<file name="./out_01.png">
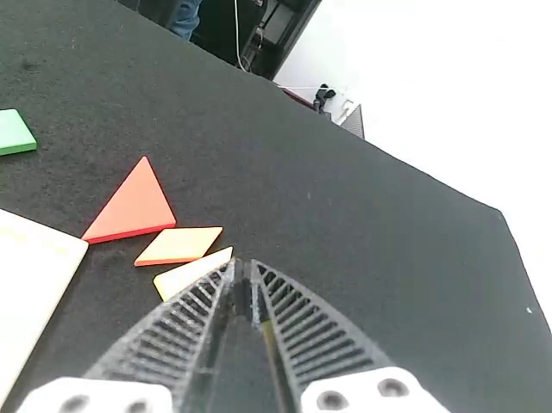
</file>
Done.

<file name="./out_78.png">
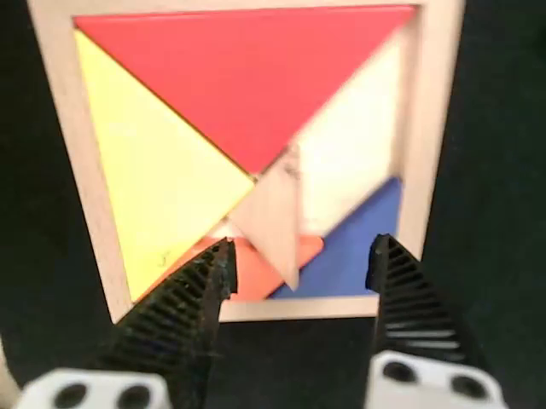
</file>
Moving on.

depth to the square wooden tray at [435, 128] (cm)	13
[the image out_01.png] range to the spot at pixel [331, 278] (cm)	34
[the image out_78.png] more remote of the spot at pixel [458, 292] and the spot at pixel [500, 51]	spot at pixel [458, 292]
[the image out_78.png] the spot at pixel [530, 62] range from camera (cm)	13
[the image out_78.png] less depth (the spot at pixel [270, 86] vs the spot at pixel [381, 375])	spot at pixel [381, 375]
